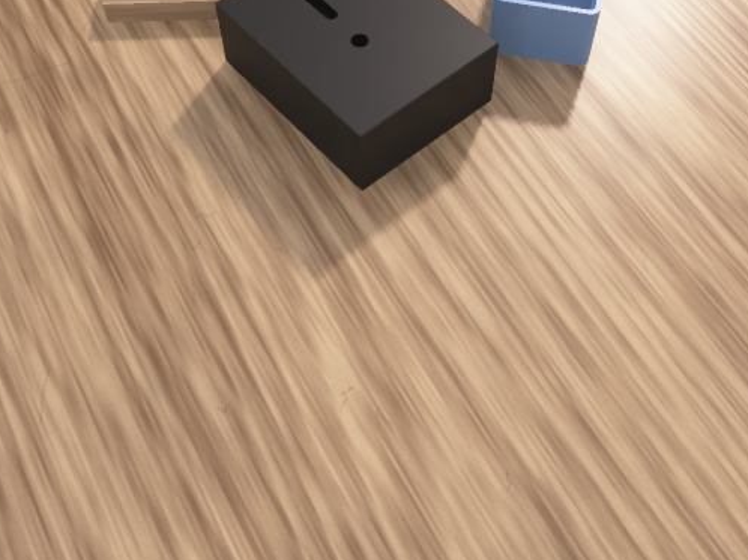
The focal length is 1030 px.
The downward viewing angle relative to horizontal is 60°.
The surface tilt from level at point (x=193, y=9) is 89°.
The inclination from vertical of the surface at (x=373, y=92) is 90°.
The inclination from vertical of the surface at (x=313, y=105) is 1°.
